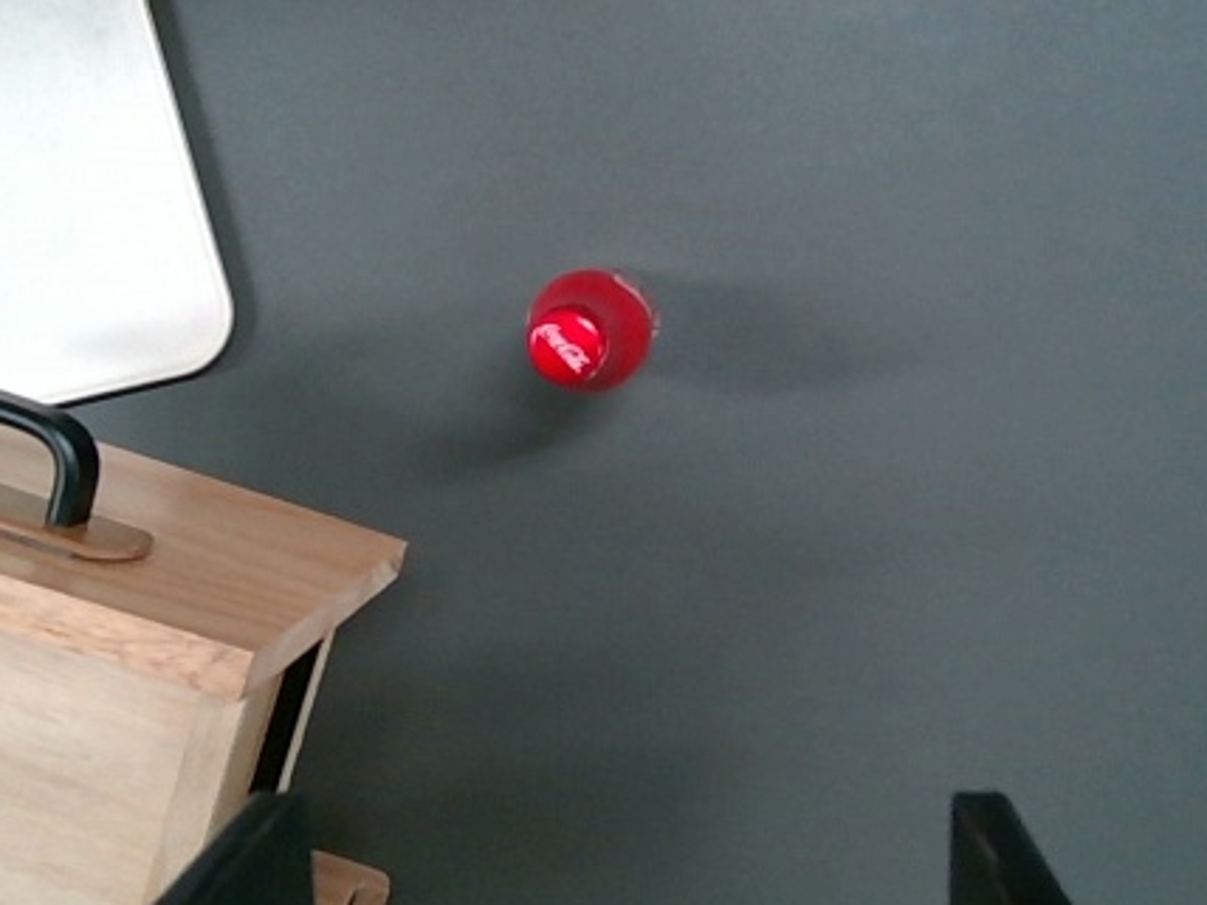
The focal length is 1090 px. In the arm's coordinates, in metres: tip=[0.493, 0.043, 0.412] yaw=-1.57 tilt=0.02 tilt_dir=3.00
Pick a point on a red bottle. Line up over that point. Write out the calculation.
Red bottle: at (587, 331)
Going straight down, the gripper lands at: (675, 418)
Error right in the image ≈ -0.028 m
Error up in the image ≈ 0.056 m
Image right, in the arm's axes = (cos(yaw), sin(yaw)) = (cos(-1.57), sin(-1.57)) = (0.001, -1.000)
Image up, in the arm's axes = (-sin(yaw), cos(yaw)) = (1.000, 0.001)
Move = error right · image right + error up · image up = -0.028 · (0.001, -1.000) + 0.056 · (1.000, 0.001) = (0.056, 0.028) m
Target = tip + move = (0.493, 0.043) + (0.056, 0.028) = (0.549, 0.071) m
Length of the move = √(0.056² + 0.028²) = 0.063 m
Lined up before moving (within 0.02 m)? 0.063 ≥ 0.02, so no
